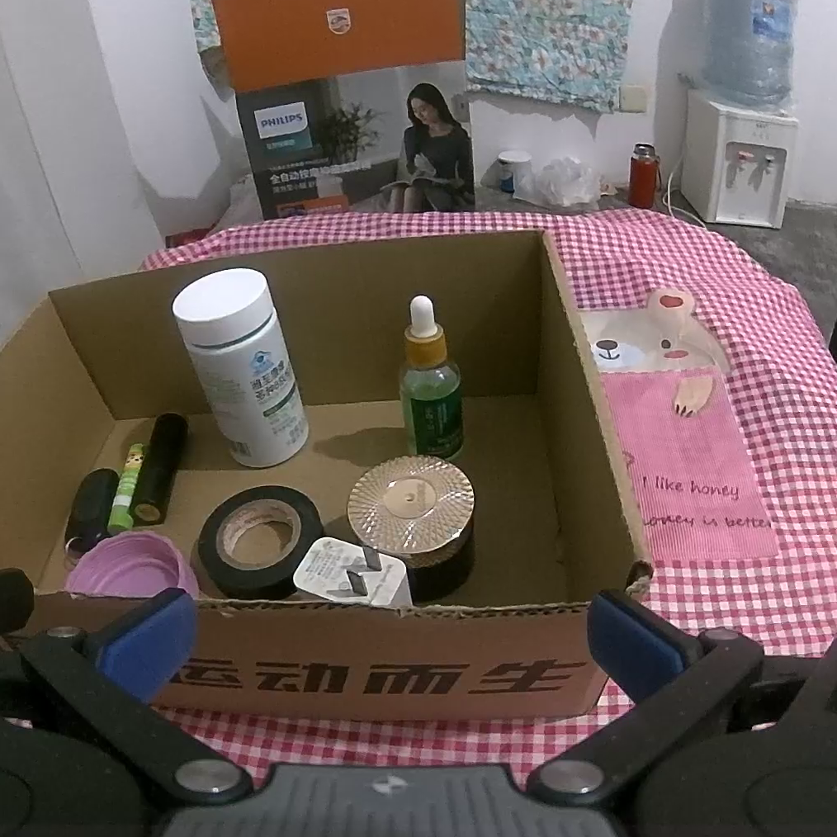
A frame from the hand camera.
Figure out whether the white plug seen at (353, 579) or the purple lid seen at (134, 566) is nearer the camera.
The white plug.
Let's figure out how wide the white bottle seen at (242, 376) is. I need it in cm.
Approx. 5.2 centimeters.
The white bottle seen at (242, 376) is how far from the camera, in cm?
Approx. 32.8 centimeters.
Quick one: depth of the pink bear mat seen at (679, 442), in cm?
Approx. 37.1 centimeters.
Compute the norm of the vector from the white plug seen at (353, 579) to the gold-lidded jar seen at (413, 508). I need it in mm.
Approx. 45 millimeters.
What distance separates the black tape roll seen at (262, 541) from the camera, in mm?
Approx. 319 millimeters.
